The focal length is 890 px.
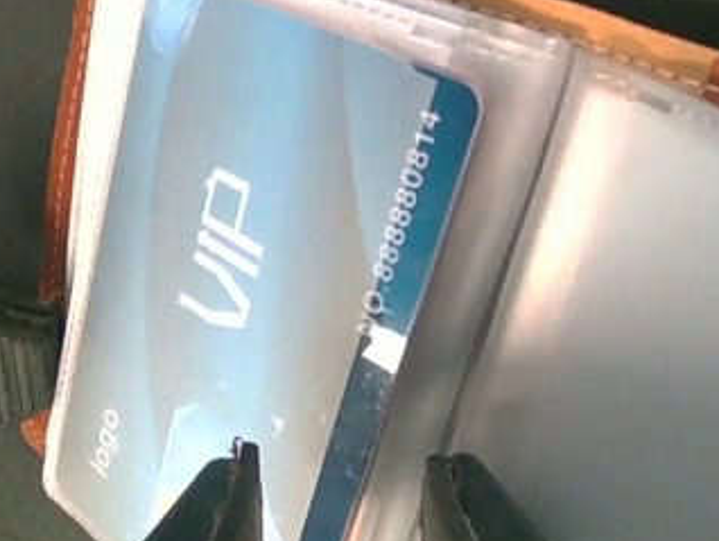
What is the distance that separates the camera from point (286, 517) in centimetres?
11.3

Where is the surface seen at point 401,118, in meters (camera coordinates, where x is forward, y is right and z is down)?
(0.095, 0.004, -0.016)

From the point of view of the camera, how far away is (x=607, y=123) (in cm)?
8.1

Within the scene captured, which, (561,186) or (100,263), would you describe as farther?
(100,263)

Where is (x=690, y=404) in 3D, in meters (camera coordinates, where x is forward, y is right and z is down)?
(0.077, 0.028, 0.011)

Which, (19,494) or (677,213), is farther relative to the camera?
(19,494)

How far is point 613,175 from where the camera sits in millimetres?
80

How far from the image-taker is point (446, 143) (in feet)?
0.300

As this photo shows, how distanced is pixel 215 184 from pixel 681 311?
60 mm

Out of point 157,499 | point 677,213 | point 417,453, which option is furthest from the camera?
point 157,499

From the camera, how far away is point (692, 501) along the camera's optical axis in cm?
7.8

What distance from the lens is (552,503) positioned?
0.287 ft

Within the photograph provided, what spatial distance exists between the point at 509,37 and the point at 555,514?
4.7cm

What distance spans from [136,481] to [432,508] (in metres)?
0.062

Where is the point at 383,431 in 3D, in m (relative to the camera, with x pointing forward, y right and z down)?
(0.102, 0.003, 0.018)

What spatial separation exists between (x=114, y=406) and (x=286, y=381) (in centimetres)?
3.7

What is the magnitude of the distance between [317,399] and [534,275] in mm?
33

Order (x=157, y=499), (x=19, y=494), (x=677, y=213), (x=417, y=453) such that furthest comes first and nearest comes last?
1. (x=19, y=494)
2. (x=157, y=499)
3. (x=417, y=453)
4. (x=677, y=213)

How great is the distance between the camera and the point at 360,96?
0.097 metres

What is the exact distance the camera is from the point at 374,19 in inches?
3.78

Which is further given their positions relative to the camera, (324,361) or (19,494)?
(19,494)

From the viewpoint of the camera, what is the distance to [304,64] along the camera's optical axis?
0.334 ft
